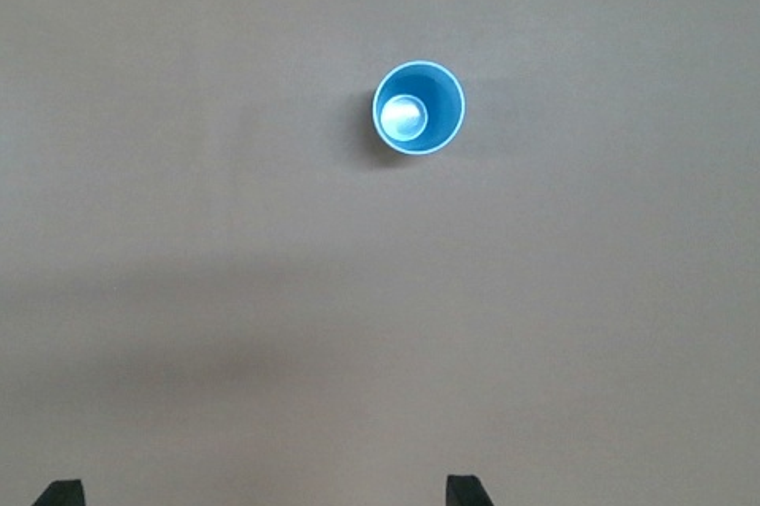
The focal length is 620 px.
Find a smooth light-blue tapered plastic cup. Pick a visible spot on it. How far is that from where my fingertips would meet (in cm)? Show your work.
Where the fingertips would meet: at (266, 487), depth ≈ 16.4 cm
Smooth light-blue tapered plastic cup: at (421, 99), depth ≈ 61.2 cm
Ahead = object depth − fingertip depth = 61.2 − 16.4 = 44.8 cm
Right of the fingertips ≈ 12.5 cm
Down from the fingertips ≈ -22.4 cm
Distance = √(ahead² + right² + down²) = √(44.8² + 12.5² + (-22.4)²) = 51.6 cm
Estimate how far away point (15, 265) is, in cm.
67.7
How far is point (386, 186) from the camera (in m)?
0.645
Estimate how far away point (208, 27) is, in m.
0.627
